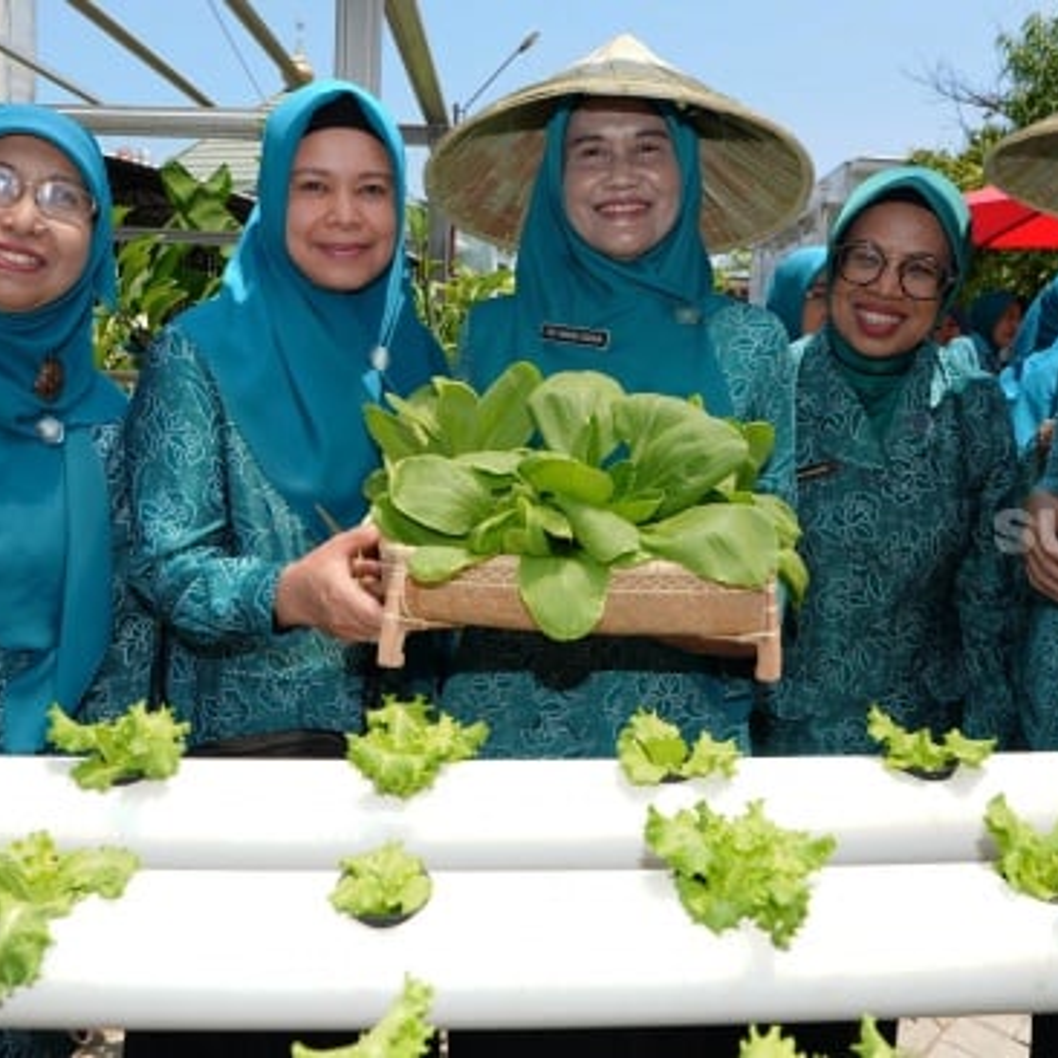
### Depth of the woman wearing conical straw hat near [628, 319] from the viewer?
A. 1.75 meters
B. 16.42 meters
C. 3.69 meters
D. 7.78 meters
A

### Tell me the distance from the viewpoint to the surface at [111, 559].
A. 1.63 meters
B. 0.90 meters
A

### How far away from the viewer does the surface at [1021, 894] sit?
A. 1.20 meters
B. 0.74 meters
A

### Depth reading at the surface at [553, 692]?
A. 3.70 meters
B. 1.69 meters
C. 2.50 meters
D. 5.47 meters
B

